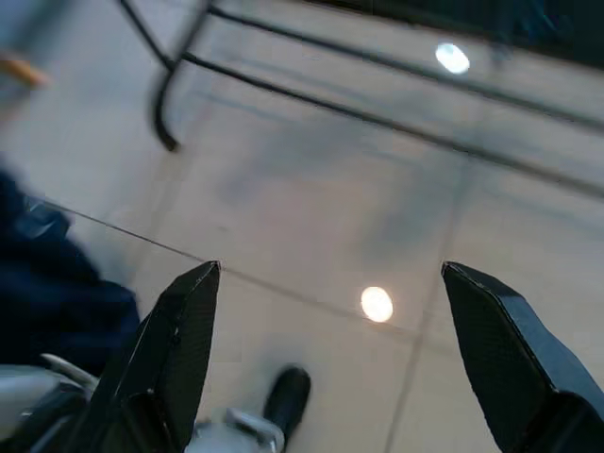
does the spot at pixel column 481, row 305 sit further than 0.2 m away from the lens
No

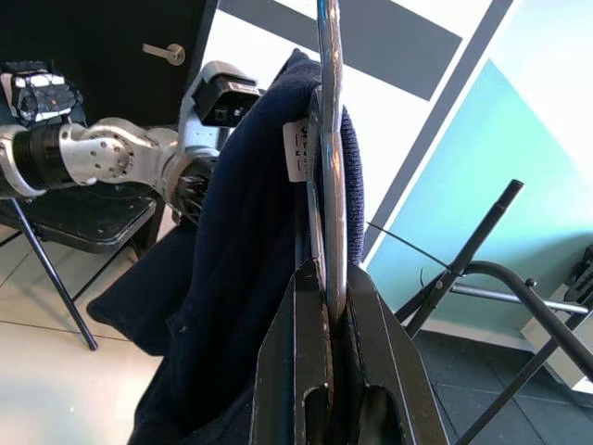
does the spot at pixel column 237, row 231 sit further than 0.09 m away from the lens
Yes

